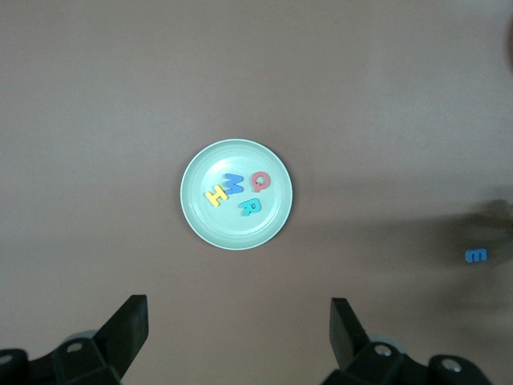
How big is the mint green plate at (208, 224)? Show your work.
Physical size: about 20.1 cm
Edges: (180, 194), (292, 194)
Apparent size = 292 - 180 = 112 px
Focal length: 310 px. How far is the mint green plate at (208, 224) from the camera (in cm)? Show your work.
Depth = focal length * physical size / apparent size = 310 * 20.1 / 112 = 55.6 cm
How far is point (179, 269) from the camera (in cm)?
59.5
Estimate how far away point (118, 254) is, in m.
0.590
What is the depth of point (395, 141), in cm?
57.2
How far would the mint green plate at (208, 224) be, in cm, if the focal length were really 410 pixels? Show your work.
Depth = focal length * physical size / apparent size = 410 * 20.1 / 112 = 73.6 cm
